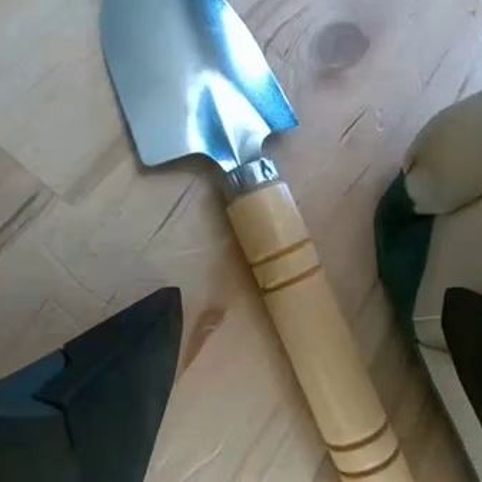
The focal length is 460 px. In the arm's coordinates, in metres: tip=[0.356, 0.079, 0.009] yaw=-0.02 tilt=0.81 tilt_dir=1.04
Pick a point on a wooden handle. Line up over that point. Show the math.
Wooden handle: at (305, 342)
Going straight down, the gripper lands at: (310, 305)
Offset right in the picture ≈ 0.000 m
Offset up in the picture ≈ -0.009 m
Picture right, in the arm's axes = (cos(yaw), sin(yaw)) = (cos(-0.02), sin(-0.02)) = (1.000, -0.020)
Picture up, in the arm's axes = (-sin(yaw), cos(yaw)) = (0.020, 1.000)
Move = offset right × picture right + offset up × picture up = 0.000 × (1.000, -0.020) + (-0.009) × (0.020, 1.000) = (0.000, -0.009) m
Target = tip + move = (0.356, 0.079) + (0.000, -0.009) = (0.356, 0.070) m
Distance to move = √(0.000² + (-0.009)²) = 0.009 m
Lined up before the move (within 0.02 m)? 0.009 < 0.02, so yes
